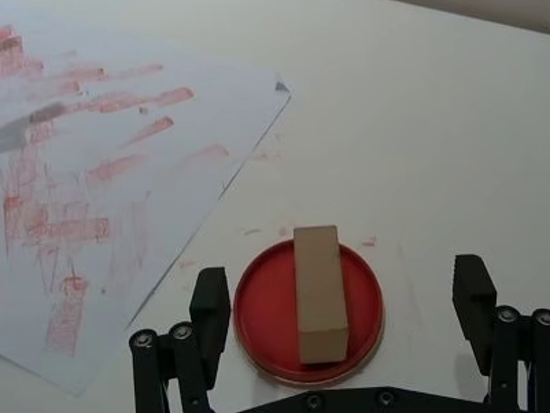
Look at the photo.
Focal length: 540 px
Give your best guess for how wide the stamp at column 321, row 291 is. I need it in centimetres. Around 2.0 centimetres across.
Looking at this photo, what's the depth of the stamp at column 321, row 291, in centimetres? It's roughly 22.3 centimetres from the lens.
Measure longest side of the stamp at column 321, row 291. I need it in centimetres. That's around 5.7 centimetres.
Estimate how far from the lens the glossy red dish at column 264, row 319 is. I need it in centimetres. The depth is 24.2 centimetres.
